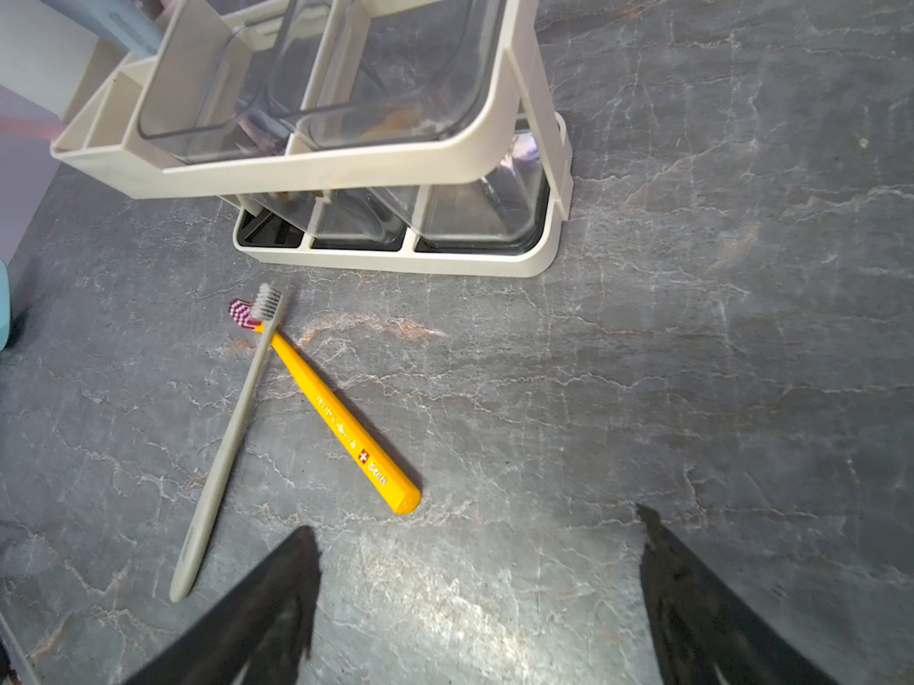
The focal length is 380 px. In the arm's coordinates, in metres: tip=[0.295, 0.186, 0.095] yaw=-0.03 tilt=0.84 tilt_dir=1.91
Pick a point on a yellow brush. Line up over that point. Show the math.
Yellow brush: pixel (384, 474)
Spot straight below the gripper: (548, 514)
Gap right in the picture ≈ -0.080 m
Gap up in the picture ≈ 0.015 m
Picture right, in the arm's axes = (cos(yaw), sin(yaw)) = (cos(-0.03), sin(-0.03)) = (1.000, -0.030)
Picture up, in the arm's axes = (-sin(yaw), cos(yaw)) = (0.030, 1.000)
Move = gap right × picture right + gap up × picture up = -0.080 × (1.000, -0.030) + 0.015 × (0.030, 1.000) = (-0.080, 0.017) m
Target = tip + move = (0.295, 0.186) + (-0.080, 0.017) = (0.215, 0.203) m
Length of the move = √((-0.080)² + 0.017²) = 0.082 m
Lined up to begin with (within 0.02 m)? 0.082 ≥ 0.02, so no
